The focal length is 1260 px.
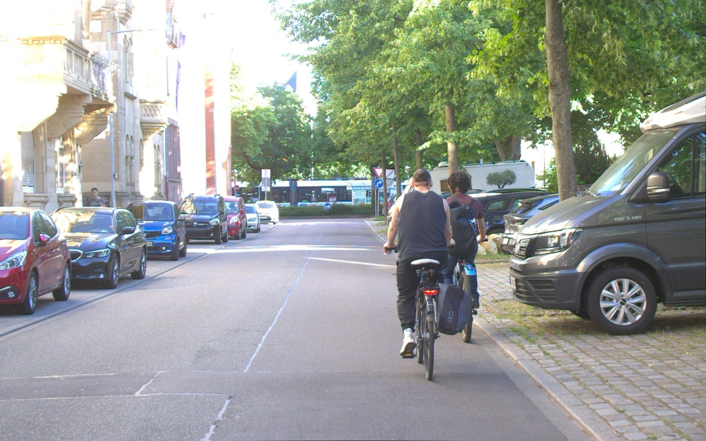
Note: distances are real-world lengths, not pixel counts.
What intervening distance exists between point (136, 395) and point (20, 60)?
20999 mm

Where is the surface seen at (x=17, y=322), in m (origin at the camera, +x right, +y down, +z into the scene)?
(-4.39, 1.40, 16.58)

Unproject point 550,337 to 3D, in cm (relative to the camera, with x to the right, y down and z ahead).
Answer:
(208, 126, 1313)

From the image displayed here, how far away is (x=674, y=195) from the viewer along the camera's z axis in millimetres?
12298

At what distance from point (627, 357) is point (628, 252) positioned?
157cm

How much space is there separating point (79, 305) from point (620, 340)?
32.2 feet

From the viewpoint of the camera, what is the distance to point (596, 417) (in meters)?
8.74

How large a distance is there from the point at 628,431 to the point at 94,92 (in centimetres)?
2561

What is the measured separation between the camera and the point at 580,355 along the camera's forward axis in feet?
38.7

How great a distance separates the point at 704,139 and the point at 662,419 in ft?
16.6

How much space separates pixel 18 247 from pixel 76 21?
45.6 ft

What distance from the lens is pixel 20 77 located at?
29.3m

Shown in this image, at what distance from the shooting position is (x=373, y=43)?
2822 cm

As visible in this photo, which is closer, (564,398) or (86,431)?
(86,431)

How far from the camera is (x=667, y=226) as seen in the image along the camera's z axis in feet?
41.8

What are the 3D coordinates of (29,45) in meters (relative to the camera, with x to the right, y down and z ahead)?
(-7.58, -4.02, 29.75)

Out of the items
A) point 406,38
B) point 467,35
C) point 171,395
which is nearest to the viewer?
point 171,395

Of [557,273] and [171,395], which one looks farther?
[557,273]

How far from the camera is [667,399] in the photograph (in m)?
9.17

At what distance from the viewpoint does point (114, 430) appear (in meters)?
8.29

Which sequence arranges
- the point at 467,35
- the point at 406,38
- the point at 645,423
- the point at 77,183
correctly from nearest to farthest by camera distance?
the point at 645,423, the point at 467,35, the point at 406,38, the point at 77,183

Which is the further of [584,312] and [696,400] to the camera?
[584,312]

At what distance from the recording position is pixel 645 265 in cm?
1309
